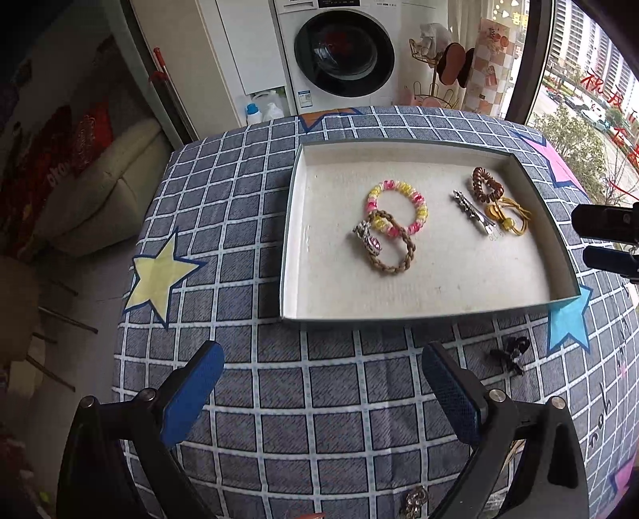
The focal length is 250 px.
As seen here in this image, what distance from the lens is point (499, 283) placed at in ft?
0.625

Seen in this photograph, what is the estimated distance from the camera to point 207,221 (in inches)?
10.63

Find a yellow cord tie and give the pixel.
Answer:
[509,218]

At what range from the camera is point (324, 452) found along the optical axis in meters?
0.152

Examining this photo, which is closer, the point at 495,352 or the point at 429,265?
the point at 495,352

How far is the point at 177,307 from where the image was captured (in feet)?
0.731

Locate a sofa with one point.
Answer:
[100, 192]

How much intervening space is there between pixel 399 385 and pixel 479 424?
12.1cm

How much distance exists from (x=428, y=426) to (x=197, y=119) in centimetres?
119.7

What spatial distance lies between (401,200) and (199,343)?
0.808 ft

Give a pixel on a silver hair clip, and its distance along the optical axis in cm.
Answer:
(471, 212), 22.3 cm

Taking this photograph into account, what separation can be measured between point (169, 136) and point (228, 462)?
4.325ft

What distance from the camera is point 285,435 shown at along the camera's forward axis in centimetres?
16.1

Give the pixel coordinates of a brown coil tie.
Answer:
[485, 186]

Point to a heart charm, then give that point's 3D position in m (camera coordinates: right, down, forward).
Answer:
(393,250), at (0.066, -0.021, 0.218)

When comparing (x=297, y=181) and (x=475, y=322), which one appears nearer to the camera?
(x=475, y=322)

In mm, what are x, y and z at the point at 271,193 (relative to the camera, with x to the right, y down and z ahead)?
(-59, -93, 275)

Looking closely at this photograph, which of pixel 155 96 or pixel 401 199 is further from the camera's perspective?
pixel 155 96

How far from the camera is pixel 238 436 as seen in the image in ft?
0.533

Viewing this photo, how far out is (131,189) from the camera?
2.441 ft

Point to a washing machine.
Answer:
(344, 60)

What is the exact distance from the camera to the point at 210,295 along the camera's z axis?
225mm

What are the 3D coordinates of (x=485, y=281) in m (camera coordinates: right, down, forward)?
(0.152, 0.008, 0.193)
